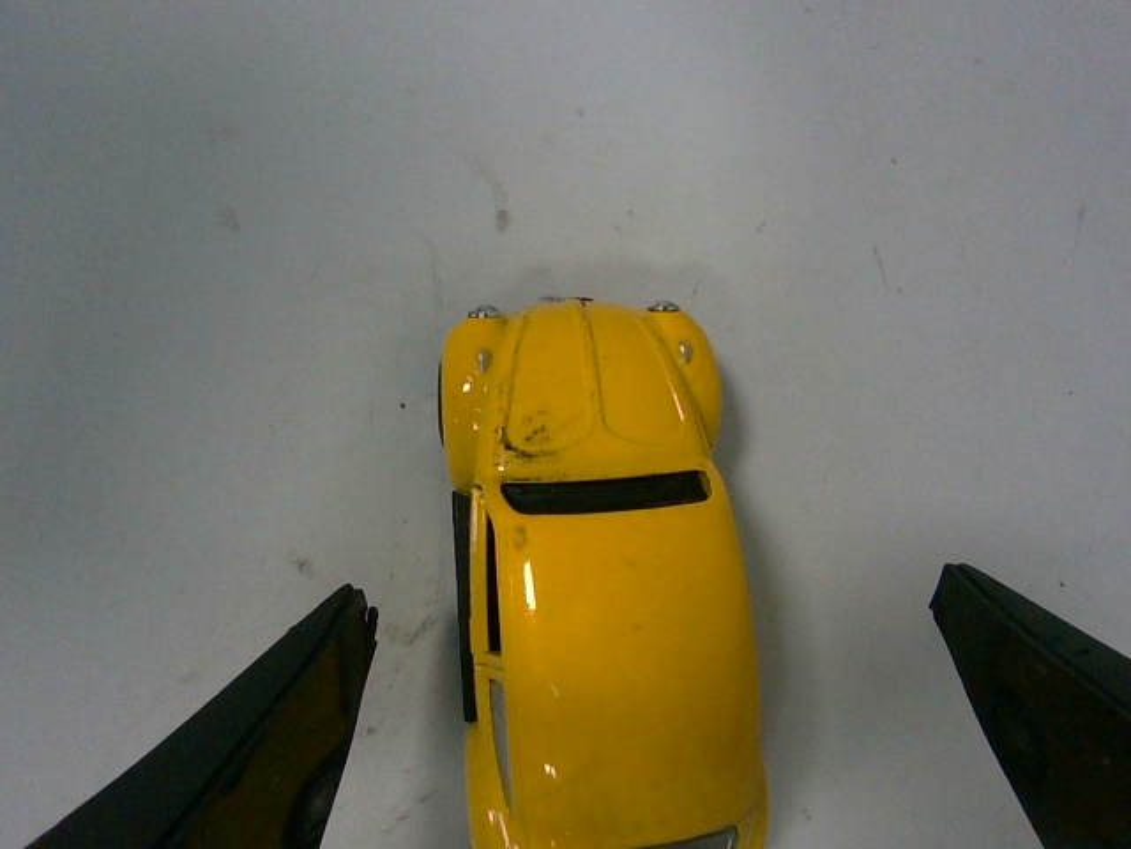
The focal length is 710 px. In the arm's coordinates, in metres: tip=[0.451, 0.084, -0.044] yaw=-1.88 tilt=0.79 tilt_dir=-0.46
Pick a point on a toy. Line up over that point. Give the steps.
Toy: pixel (601, 584)
Spot straight below the gripper: (621, 590)
Error right in the image ≈ -0.003 m
Error up in the image ≈ 0.001 m
Image right, in the arm's axes = (cos(yaw), sin(yaw)) = (cos(-1.88), sin(-1.88)) = (-0.304, -0.953)
Image up, in the arm's axes = (-sin(yaw), cos(yaw)) = (0.953, -0.304)
Move = error right · image right + error up · image up = -0.003 · (-0.304, -0.953) + 0.001 · (0.953, -0.304) = (0.002, 0.003) m
New position = tip + move = (0.451, 0.084) + (0.002, 0.003) = (0.453, 0.087) m
Length of the move = √(0.002² + 0.003²) = 0.004 m
Lined up before the move (within 0.02 m)? 0.004 < 0.02, so yes
